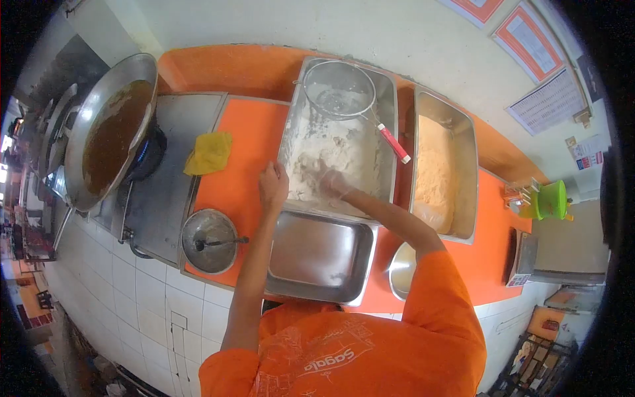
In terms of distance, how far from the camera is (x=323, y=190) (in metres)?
0.58

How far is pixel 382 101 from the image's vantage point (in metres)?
0.64

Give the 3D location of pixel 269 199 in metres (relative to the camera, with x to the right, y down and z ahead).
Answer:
(-0.083, 0.005, 0.470)

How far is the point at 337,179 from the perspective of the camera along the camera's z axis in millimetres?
567

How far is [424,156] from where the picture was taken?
684 millimetres

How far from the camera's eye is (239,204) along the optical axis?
0.63 m

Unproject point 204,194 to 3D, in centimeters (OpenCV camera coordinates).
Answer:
(-33.8, -1.0, 63.2)

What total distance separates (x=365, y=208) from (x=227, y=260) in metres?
0.44

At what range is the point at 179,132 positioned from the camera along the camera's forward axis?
2.195 ft

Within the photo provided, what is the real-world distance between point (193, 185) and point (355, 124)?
0.62 meters

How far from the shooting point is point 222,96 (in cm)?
68.4

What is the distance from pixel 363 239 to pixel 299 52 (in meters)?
0.69

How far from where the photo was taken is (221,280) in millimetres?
590

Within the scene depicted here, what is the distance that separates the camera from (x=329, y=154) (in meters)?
0.67

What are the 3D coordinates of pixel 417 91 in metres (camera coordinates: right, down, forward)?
(0.403, -0.378, 0.572)

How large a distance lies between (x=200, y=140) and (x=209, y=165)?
0.10m

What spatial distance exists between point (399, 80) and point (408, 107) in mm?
112

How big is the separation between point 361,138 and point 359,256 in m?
0.41
